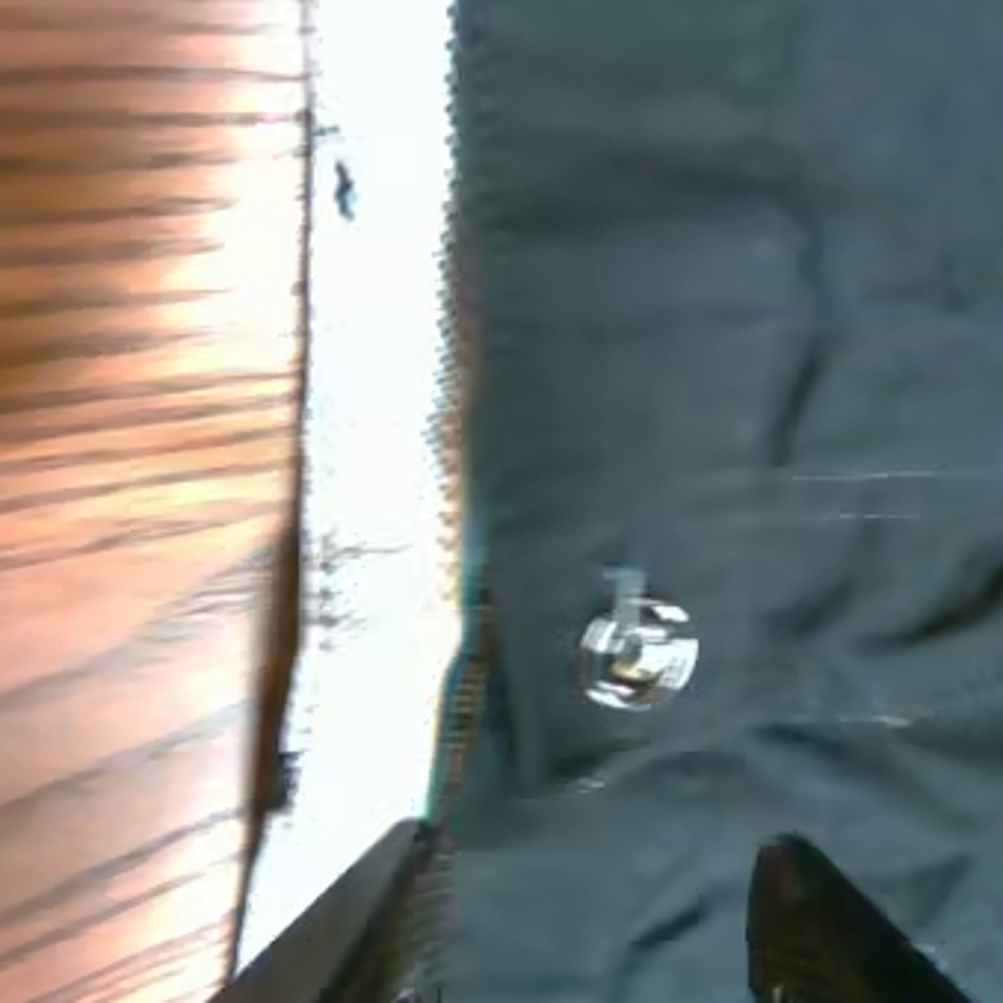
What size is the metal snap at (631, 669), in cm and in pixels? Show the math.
Actual span ≈ 1.8 cm
Edge pixels: (617, 708), (656, 602)
Span in the image = √((656 − 617)² + (708 − 602)²) = 113 px
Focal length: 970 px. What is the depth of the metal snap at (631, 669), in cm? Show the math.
Distance from the camera = focal length × actual span ÷ span in the image = 970 × 1.8 ÷ 113 = 15.5 cm
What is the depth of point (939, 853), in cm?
19.6
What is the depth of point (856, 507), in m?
0.163
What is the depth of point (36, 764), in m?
0.121
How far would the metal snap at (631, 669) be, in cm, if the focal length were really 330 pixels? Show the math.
Distance from the camera = focal length × actual span ÷ span in the image = 330 × 1.8 ÷ 113 = 5.3 cm
